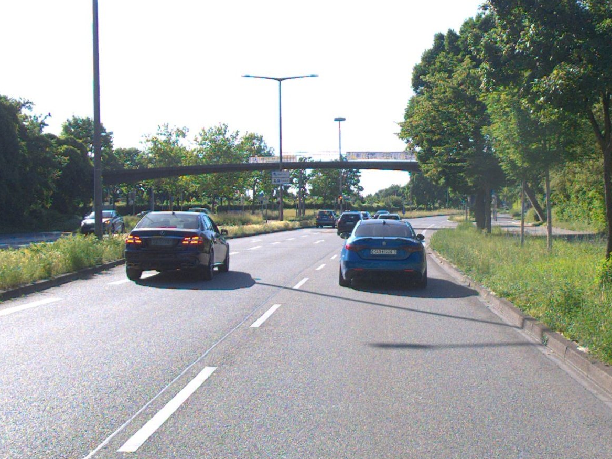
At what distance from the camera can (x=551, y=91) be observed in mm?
12378

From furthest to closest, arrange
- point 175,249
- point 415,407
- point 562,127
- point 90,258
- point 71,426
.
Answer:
point 562,127, point 90,258, point 175,249, point 415,407, point 71,426

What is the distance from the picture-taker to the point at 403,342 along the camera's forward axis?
1036 centimetres

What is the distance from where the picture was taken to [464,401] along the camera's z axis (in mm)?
7116

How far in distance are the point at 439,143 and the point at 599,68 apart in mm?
39055

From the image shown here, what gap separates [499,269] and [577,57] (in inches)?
254

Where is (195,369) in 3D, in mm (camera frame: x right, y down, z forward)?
(-1093, 1325, 8614)

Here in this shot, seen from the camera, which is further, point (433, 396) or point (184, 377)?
point (184, 377)

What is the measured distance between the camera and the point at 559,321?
34.3 feet

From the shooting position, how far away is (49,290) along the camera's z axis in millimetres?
16761

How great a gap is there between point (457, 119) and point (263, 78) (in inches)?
1178

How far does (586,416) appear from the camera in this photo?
21.5 ft

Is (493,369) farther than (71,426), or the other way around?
(493,369)

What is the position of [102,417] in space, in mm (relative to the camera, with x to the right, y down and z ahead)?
(-1534, 1354, 6614)

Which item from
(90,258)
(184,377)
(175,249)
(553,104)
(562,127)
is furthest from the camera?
(562,127)

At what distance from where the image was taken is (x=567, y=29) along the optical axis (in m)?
13.5

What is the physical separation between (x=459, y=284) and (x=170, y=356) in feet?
35.1

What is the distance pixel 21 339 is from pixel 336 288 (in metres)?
8.37

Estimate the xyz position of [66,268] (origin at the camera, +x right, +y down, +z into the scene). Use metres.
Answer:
(-5.27, 0.82, 19.32)

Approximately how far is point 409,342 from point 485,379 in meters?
2.32

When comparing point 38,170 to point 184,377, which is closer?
point 184,377

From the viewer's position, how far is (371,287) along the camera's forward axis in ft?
59.0

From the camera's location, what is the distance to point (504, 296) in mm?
14754
